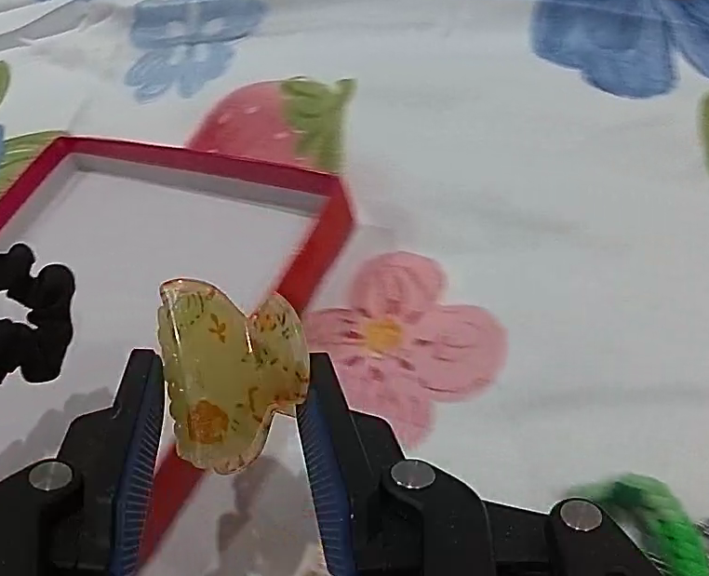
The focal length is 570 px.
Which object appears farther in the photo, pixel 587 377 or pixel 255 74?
pixel 255 74

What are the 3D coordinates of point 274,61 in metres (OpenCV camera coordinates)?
(-0.044, -0.131, 0.313)

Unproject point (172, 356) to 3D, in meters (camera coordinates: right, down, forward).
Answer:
(-0.038, 0.015, 0.116)

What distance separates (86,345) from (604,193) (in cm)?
24.3

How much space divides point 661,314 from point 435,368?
0.09 m

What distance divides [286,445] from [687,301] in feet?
0.53

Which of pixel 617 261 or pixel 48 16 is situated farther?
pixel 48 16

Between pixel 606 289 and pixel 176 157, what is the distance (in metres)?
0.21

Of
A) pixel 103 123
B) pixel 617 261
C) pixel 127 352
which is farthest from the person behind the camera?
pixel 103 123

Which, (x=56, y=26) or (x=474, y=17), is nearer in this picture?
(x=474, y=17)

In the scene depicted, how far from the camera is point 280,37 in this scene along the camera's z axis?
0.32 meters

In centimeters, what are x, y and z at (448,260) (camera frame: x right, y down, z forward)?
(3.8, -1.1, 23.0)

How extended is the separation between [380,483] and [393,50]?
0.841 feet

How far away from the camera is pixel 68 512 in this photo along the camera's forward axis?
0.07 metres

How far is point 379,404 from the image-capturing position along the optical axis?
0.21 metres

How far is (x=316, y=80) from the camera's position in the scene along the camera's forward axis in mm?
292

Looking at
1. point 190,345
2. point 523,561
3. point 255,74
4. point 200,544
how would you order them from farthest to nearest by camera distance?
point 255,74 → point 200,544 → point 190,345 → point 523,561

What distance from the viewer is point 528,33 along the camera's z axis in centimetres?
27.5

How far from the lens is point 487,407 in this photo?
0.20 m

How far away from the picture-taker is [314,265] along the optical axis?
0.750 ft

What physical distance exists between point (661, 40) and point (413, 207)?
172 millimetres

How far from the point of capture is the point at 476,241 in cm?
23.0

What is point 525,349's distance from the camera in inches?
8.01
